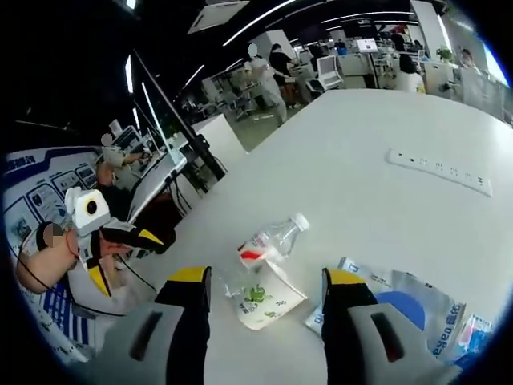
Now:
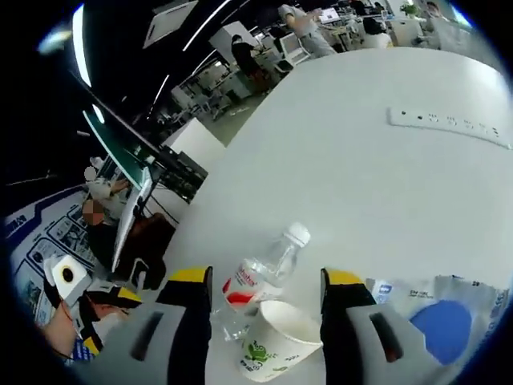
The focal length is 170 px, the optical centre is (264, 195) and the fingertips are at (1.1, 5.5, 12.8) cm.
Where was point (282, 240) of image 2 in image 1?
[289, 223]
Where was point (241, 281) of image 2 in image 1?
[255, 243]
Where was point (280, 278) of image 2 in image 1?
[283, 247]
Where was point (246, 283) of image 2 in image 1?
[258, 245]
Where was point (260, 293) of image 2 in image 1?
[267, 253]
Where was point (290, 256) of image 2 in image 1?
[291, 236]
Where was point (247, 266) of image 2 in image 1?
[261, 234]
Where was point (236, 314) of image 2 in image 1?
[244, 268]
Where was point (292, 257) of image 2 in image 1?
[292, 237]
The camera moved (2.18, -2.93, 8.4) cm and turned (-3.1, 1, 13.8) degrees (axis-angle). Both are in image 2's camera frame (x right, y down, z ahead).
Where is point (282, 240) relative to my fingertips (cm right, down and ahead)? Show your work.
Match in image 1: (289, 223)
Lens distortion: small
Without the rotation = (289, 223) rotated by (3.1, -1, -13.8) degrees = (291, 207)
Disparity in y = 207 - 240 = -33 px
Pixels from centre = 207 - 195 = 12 px
Depth = (focal length * move down - pixels from centre * move ahead) / disparity = (170 * (-2.93) - 12 * 8.4) / (-33) = (-498.1 - 100.8) / (-33) = -598.9 / (-33) = 18.1 cm
Right of the camera ≈ 2.0 cm
Down from the camera ≈ 5.0 cm
From the fingertips = (right, down, depth) - fingertips = (2.0, 5.0, 18.1) - (1.1, 5.5, 12.8) = (0.9, -0.5, 5.3) cm
Between the fingers? no
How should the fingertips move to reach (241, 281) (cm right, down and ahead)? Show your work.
Match in image 1: (255, 243)
Lens distortion: too large to triangulate
Depth ≈ 15.8 cm
Right of the camera ≈ -2.4 cm
Down from the camera ≈ 8.9 cm
From the fingertips = (right, down, depth) - fingertips = (-2.4, 8.9, 15.8) - (1.1, 5.5, 12.8) = (-3.5, 3.4, 3.0) cm
Between the fingers? no
